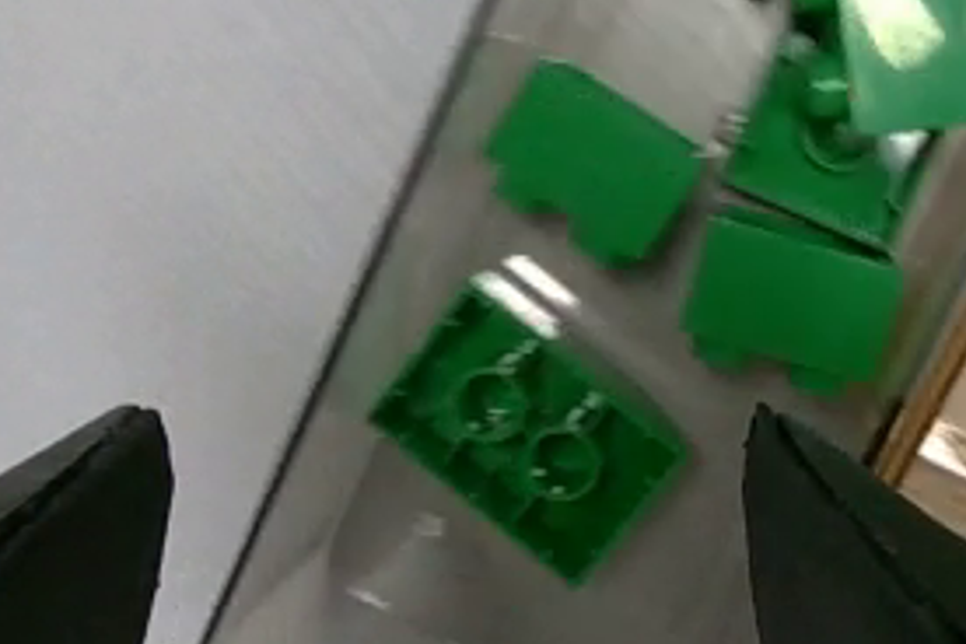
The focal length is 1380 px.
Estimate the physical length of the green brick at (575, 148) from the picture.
about 32 mm
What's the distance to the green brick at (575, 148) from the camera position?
about 218 mm
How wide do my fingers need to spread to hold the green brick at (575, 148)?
about 21 mm
